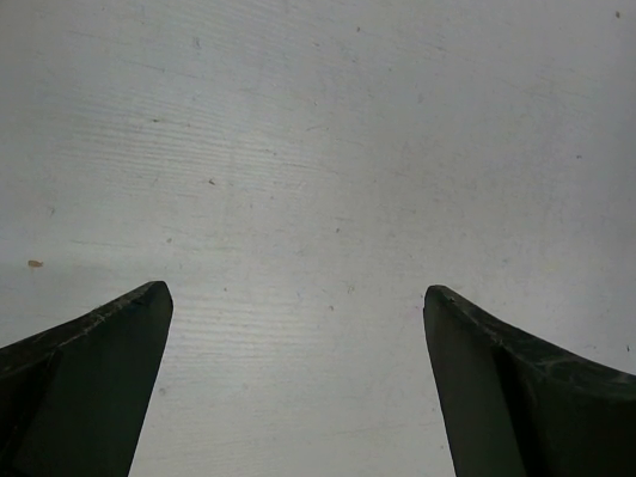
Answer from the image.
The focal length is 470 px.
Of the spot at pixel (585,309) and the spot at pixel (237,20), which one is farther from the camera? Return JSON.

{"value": "spot at pixel (585,309)"}

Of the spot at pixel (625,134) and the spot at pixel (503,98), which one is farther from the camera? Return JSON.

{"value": "spot at pixel (625,134)"}

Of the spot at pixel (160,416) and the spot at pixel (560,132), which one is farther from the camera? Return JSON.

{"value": "spot at pixel (560,132)"}

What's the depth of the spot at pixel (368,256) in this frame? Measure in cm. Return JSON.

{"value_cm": 34.4}

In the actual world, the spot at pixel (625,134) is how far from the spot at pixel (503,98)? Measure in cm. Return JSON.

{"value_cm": 17.7}

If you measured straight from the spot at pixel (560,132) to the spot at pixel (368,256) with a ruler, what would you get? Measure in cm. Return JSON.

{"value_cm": 22.8}

